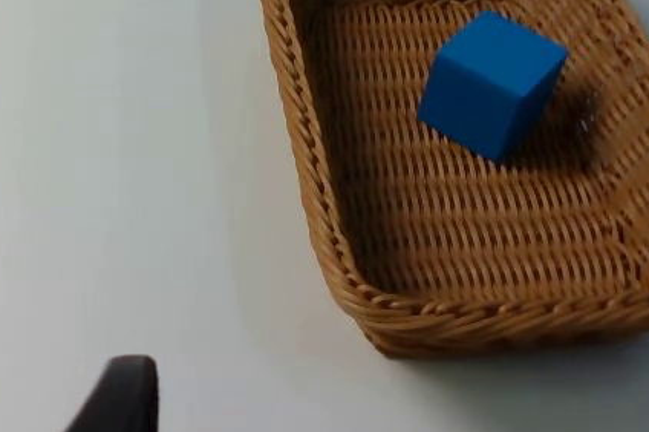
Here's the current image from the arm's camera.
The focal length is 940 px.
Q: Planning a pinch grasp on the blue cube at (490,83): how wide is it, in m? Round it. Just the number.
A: 0.07
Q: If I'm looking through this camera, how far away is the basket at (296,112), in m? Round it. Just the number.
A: 0.47
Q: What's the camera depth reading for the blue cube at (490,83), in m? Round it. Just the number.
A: 0.48
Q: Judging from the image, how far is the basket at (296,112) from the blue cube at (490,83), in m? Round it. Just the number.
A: 0.10
